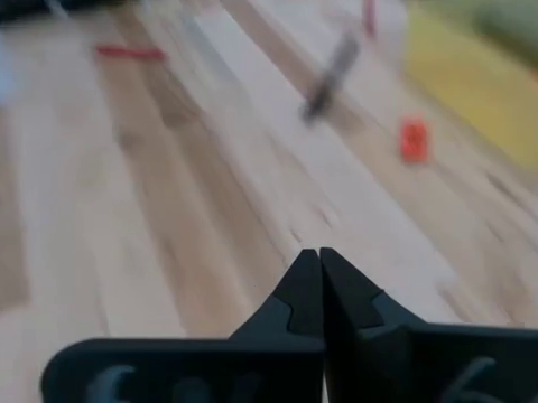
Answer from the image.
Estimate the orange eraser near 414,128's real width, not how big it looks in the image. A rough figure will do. 1 inch
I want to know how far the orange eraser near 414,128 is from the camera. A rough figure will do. 13 inches
